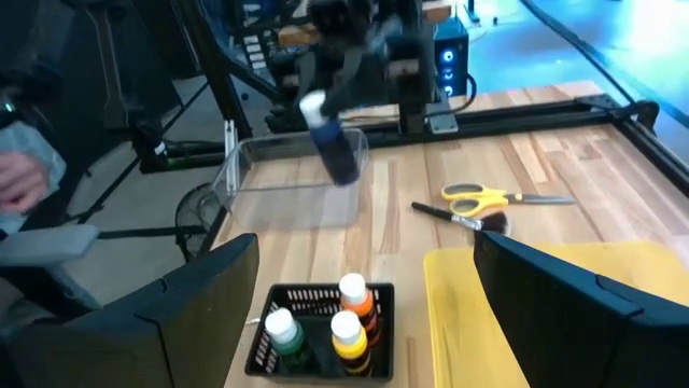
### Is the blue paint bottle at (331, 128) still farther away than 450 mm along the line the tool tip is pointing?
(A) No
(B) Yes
(A)

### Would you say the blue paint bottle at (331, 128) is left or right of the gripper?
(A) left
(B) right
(A)

